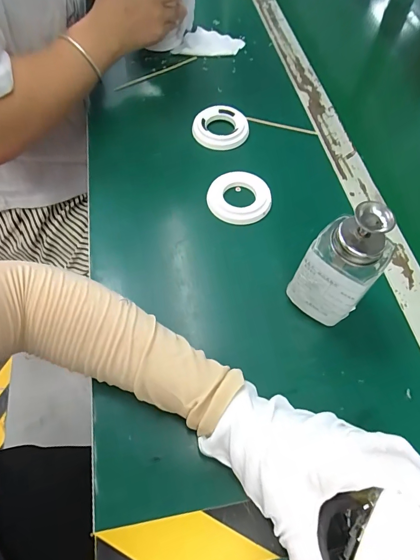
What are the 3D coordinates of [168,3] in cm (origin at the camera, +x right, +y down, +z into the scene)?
(-5.6, -38.0, 47.9)

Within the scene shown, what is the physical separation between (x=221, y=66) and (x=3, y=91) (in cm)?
33.1

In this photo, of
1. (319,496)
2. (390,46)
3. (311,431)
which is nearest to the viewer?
(319,496)

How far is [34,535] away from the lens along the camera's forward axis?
15.62 inches

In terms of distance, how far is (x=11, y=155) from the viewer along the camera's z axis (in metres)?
0.415

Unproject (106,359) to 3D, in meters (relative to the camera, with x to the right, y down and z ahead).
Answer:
(-0.079, 0.061, 0.265)

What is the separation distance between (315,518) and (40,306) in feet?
0.774

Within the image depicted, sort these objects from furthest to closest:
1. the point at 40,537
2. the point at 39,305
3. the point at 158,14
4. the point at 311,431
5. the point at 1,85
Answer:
1. the point at 158,14
2. the point at 40,537
3. the point at 1,85
4. the point at 39,305
5. the point at 311,431

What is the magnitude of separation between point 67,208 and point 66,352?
388mm

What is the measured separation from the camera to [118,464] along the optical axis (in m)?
0.274

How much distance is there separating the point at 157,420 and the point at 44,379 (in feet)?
2.971

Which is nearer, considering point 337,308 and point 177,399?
point 177,399

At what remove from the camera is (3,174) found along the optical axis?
51.0 centimetres

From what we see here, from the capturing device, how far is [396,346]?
12.63 inches

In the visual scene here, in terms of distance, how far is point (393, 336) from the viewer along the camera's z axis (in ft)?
1.061

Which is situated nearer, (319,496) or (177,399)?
(319,496)

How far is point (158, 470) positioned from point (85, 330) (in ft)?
0.406

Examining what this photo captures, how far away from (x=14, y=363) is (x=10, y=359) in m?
0.020

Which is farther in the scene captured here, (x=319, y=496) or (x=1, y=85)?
(x=1, y=85)

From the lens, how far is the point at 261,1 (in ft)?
2.176

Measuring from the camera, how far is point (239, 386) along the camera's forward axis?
0.258 m

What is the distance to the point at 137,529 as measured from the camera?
0.253 metres

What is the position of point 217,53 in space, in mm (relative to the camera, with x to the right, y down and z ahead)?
(12, -362, 557)
